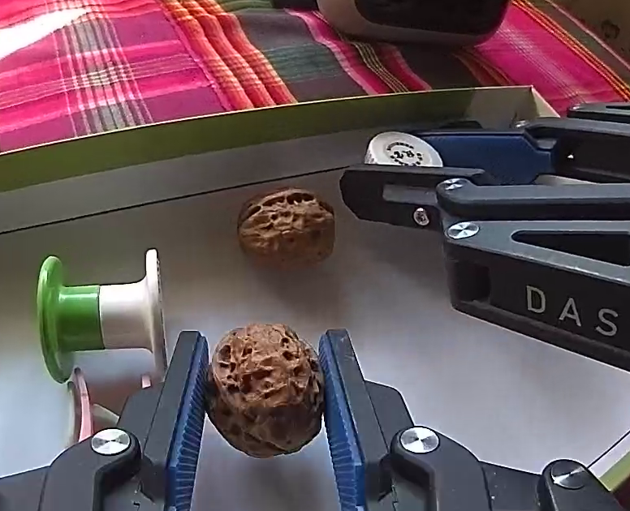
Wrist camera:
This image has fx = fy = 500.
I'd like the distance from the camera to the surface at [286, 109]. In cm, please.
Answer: 15.6 cm
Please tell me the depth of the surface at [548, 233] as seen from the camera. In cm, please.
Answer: 9.2 cm
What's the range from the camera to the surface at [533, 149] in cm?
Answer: 14.7 cm
